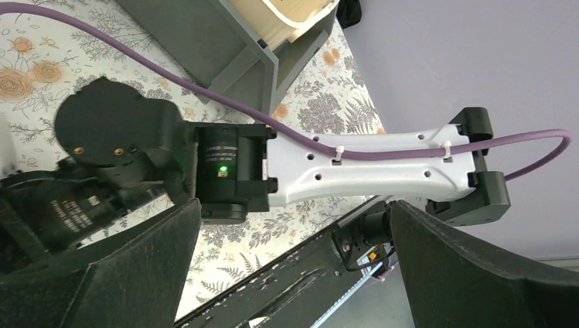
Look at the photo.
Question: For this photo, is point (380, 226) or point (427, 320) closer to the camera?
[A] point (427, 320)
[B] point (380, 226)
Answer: A

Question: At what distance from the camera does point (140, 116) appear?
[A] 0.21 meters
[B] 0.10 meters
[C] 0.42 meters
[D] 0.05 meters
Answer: A

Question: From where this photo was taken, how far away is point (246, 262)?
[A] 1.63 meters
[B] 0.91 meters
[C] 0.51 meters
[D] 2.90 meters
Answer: C

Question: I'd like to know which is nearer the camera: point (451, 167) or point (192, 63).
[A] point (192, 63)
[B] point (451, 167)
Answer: B

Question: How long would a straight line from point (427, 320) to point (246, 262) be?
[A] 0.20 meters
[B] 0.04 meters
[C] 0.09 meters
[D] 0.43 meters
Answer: D

